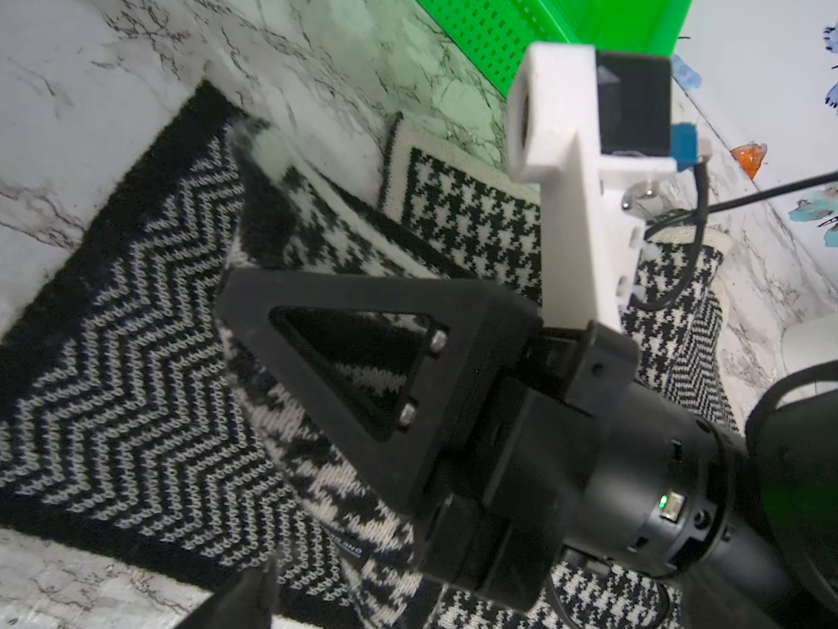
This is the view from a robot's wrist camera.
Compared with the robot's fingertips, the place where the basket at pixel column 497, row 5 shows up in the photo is higher.
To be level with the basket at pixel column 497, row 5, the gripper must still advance 11.4 in.
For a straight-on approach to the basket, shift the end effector 0.8 in right and 6.0 in up.
